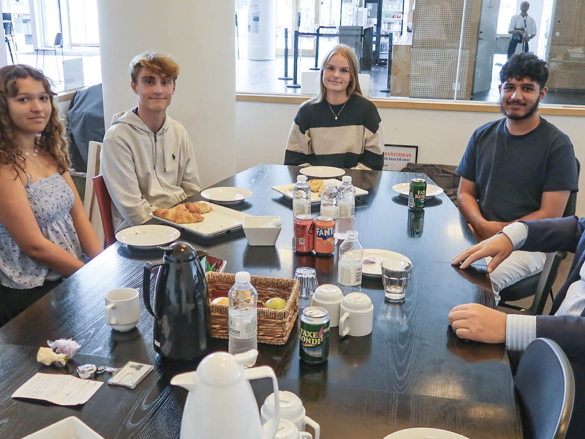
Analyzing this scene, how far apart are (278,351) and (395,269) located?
0.48m

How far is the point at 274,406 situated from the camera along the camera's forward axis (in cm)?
90

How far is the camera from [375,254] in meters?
1.99

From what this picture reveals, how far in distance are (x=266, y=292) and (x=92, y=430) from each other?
0.60 m

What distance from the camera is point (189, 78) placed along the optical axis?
3.81m

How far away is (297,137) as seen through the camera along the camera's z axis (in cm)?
364

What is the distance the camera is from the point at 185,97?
3.85m

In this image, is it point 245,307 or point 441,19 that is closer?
point 245,307

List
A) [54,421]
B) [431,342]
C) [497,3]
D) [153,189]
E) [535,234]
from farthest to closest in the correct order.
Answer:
1. [497,3]
2. [153,189]
3. [535,234]
4. [431,342]
5. [54,421]

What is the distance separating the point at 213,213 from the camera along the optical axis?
7.98 ft

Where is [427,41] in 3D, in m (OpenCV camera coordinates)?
(1.09, -1.44, 4.87)

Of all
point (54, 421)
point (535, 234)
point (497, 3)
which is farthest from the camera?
point (497, 3)

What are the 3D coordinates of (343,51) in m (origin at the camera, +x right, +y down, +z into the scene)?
(0.29, -0.97, 3.45)

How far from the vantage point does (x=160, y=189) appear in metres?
2.88

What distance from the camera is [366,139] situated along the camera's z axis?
362 cm

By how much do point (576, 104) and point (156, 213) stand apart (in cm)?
370

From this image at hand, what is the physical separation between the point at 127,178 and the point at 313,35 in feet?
10.6

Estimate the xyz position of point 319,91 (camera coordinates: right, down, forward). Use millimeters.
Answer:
(161, -784, 3656)

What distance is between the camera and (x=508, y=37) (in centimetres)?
467

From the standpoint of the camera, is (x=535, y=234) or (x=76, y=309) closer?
(x=76, y=309)

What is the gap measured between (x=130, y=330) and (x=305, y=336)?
1.50 ft

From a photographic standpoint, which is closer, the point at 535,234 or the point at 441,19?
the point at 535,234

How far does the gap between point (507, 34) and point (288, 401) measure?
4.36 metres
